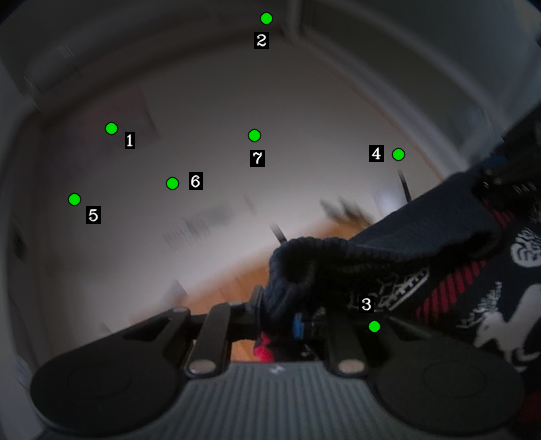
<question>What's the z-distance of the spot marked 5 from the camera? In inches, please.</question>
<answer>22.5in.</answer>
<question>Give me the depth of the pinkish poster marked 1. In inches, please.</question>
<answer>26.1in.</answer>
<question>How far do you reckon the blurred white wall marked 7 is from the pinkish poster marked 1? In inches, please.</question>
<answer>19.6in.</answer>
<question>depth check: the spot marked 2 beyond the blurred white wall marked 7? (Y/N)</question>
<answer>Y.</answer>
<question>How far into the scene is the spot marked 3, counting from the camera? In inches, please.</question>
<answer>3.1in.</answer>
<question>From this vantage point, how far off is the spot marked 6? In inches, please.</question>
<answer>23.7in.</answer>
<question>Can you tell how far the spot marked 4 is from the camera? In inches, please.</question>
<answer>26.8in.</answer>
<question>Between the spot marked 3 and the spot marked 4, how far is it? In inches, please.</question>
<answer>29.3in.</answer>
